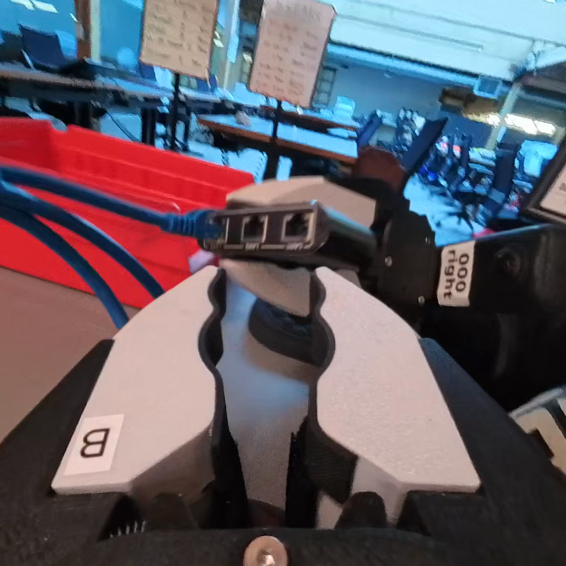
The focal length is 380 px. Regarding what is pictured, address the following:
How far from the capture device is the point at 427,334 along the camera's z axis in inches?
11.42

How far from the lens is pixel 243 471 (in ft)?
0.668

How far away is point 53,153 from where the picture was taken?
0.488m

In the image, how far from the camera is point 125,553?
0.157 ft

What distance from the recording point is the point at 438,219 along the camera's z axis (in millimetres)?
4600

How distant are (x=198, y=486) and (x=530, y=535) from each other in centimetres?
5.5

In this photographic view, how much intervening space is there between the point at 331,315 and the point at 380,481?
4.6cm

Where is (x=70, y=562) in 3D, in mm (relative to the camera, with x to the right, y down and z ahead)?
(-28, 37, 47)

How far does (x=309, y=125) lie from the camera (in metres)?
2.714

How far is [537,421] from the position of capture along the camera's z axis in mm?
228

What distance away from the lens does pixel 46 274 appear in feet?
1.077

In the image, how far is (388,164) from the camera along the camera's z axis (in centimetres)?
194.8

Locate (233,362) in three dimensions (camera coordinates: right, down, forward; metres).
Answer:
(-0.040, 0.062, 0.291)

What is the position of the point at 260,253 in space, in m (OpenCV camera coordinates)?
(-0.010, -0.013, 0.165)

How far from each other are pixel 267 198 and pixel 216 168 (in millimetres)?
295
